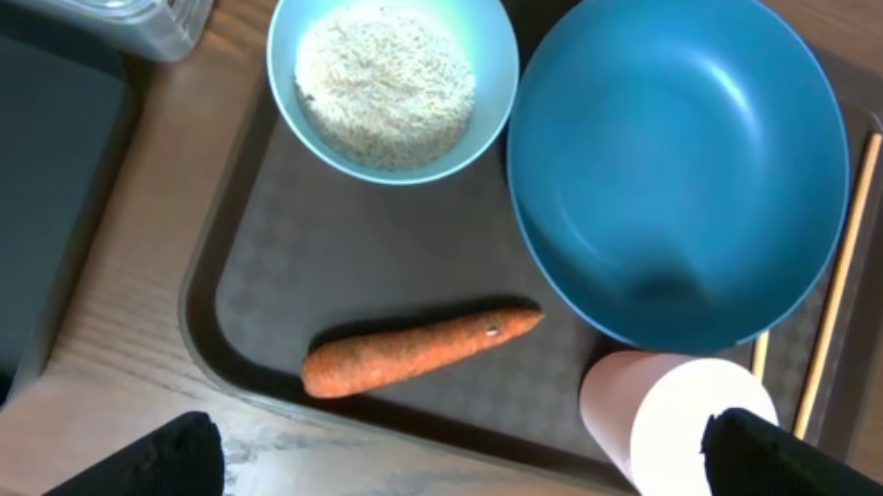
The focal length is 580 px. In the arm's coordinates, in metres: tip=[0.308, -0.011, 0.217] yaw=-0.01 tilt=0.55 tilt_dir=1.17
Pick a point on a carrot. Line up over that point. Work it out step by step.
Carrot: at (355, 364)
Where the gripper would land: (365, 319)
Error right in the picture ≈ -0.006 m
Error up in the picture ≈ -0.019 m
Picture right, in the arm's axes = (cos(yaw), sin(yaw)) = (cos(-0.01), sin(-0.01)) = (1.000, -0.010)
Picture up, in the arm's axes = (-sin(yaw), cos(yaw)) = (0.010, 1.000)
Move = error right · picture right + error up · picture up = -0.006 · (1.000, -0.010) + (-0.019) · (0.010, 1.000) = (-0.006, -0.019) m
Goal = tip + move = (0.308, -0.011) + (-0.006, -0.019) = (0.302, -0.030) m
Distance to move = √((-0.006)² + (-0.019)²) = 0.01992 m
Lined up before the move (within 0.02 m)? 0.01992 < 0.02, so yes
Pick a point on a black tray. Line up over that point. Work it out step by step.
Black tray: at (336, 253)
Where the gripper would land: (365, 319)
Error right in the picture ≈ -0.015 m
Error up in the picture ≈ 0.036 m
Picture right, in the arm's axes = (cos(yaw), sin(yaw)) = (cos(-0.01), sin(-0.01)) = (1.000, -0.010)
Picture up, in the arm's axes = (-sin(yaw), cos(yaw)) = (0.010, 1.000)
Move = error right · picture right + error up · picture up = -0.015 · (1.000, -0.010) + 0.036 · (0.010, 1.000) = (-0.015, 0.036) m
Goal = tip + move = (0.308, -0.011) + (-0.015, 0.036) = (0.293, 0.025) m
Distance to move = √((-0.015)² + 0.036²) = 0.039 m
Lined up before the move (within 0.02 m)? 0.039 ≥ 0.02, so no
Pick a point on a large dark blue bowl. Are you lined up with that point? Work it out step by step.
Large dark blue bowl: at (677, 143)
Where the gripper would land: (365, 319)
Error right in the picture ≈ 0.186 m
Error up in the picture ≈ 0.106 m
Picture right, in the arm's axes = (cos(yaw), sin(yaw)) = (cos(-0.01), sin(-0.01)) = (1.000, -0.010)
Picture up, in the arm's axes = (-sin(yaw), cos(yaw)) = (0.010, 1.000)
Move = error right · picture right + error up · picture up = 0.186 · (1.000, -0.010) + 0.106 · (0.010, 1.000) = (0.187, 0.104) m
Goal = tip + move = (0.308, -0.011) + (0.187, 0.104) = (0.495, 0.093) m
Distance to move = √(0.187² + 0.104²) = 0.214 m
Lined up (within 0.02 m)? 0.214 ≥ 0.02, so no
